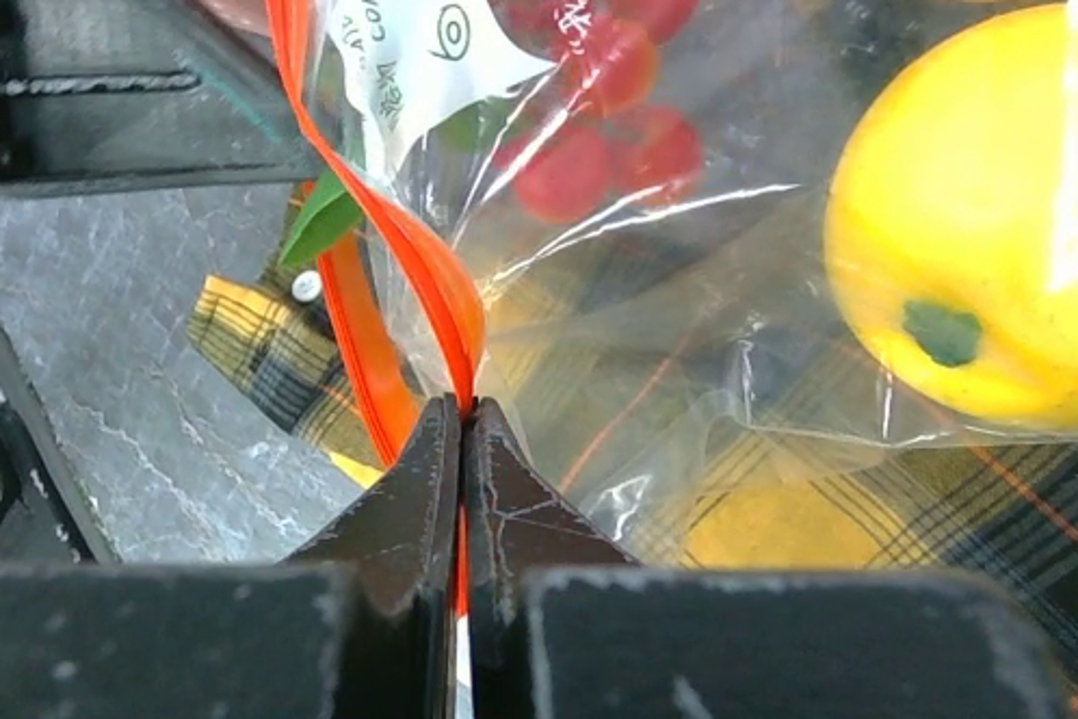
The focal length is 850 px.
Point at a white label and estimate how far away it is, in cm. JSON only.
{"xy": [418, 37], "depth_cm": 16.4}
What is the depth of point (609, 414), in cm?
22.2
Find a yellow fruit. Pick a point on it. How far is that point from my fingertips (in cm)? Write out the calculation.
Where the fingertips would meet: pixel (463, 408), depth ≈ 14.9 cm
Yellow fruit: pixel (996, 213), depth ≈ 13.8 cm
Ahead = object depth − fingertip depth = 13.8 − 14.9 = -1.1 cm
Right of the fingertips ≈ 8.8 cm
Down from the fingertips ≈ -3.3 cm
Total distance = √(ahead² + right² + down²) = √((-1.1)² + 8.8² + (-3.3)²) = 9.5 cm
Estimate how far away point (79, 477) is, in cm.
38.0
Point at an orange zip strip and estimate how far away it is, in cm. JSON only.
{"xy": [442, 286], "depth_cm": 12.6}
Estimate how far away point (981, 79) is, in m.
0.141
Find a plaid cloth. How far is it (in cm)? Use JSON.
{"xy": [1059, 520], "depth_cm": 18.8}
